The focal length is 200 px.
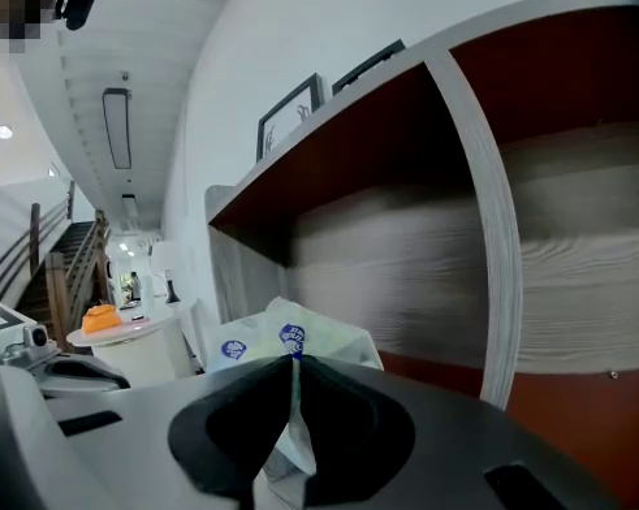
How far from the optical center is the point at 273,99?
1.109 ft

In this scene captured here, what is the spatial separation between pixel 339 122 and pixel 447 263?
157 mm

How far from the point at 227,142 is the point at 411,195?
22.54 inches

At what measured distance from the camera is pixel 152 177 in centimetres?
232.4

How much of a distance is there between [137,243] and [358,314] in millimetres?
5179

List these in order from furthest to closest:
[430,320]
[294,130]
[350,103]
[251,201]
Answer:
[251,201] > [430,320] > [294,130] > [350,103]

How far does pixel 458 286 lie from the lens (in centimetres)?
16.8

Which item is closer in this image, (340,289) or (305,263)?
(340,289)

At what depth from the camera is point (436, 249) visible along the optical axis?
7.14 inches

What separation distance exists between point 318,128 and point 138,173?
3.487 meters

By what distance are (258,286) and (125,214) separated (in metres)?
4.566

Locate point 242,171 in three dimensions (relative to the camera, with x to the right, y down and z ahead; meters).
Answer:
(-0.187, -0.211, 0.447)

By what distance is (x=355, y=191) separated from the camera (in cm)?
24.0

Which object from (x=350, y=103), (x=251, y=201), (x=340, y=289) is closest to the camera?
(x=350, y=103)

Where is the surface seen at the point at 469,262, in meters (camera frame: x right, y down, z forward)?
(0.138, 0.005, 0.160)

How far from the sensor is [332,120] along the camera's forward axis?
0.097 m

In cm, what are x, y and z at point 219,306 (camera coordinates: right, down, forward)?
(-14.9, 7.7, 26.5)

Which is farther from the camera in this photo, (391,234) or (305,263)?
(305,263)

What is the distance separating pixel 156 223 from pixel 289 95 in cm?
486.8

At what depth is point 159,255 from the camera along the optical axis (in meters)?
0.917

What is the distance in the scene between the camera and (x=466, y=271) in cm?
16.2

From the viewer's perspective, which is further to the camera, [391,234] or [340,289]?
[340,289]

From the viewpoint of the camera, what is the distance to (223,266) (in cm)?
27.8
